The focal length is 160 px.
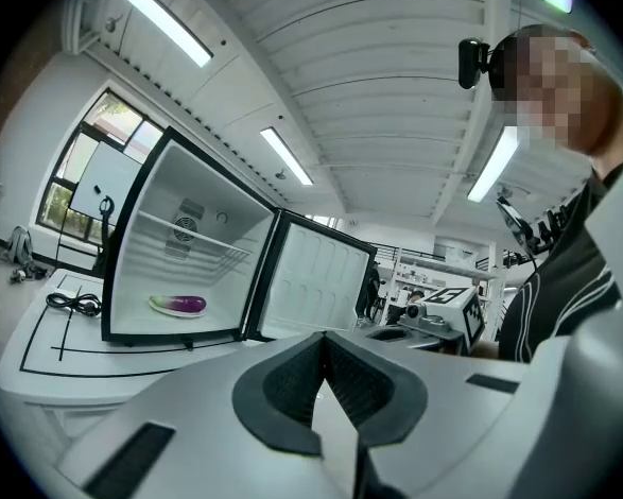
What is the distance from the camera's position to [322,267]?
1.992ft

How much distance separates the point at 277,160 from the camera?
304.4cm

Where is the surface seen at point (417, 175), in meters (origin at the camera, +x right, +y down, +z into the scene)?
(1.697, -1.211, 2.163)

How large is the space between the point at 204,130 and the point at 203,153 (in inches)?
134.69

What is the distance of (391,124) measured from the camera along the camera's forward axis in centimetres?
153.8

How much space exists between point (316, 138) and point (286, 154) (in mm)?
537

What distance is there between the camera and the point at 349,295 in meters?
0.634

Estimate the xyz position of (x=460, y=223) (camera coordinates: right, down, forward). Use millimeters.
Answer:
(3238, -597, 2697)

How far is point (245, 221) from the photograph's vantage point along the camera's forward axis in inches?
24.48

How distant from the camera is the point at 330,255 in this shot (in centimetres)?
61.7

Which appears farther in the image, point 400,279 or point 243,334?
point 400,279

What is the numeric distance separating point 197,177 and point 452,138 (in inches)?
97.22

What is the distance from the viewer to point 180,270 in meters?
0.503

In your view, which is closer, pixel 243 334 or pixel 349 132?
pixel 243 334

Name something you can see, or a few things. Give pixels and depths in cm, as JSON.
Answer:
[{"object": "eggplant", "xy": [186, 304], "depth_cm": 43.6}]

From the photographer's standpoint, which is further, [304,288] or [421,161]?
[421,161]

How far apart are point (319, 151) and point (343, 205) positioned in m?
1.563

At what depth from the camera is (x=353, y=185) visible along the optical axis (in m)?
3.062
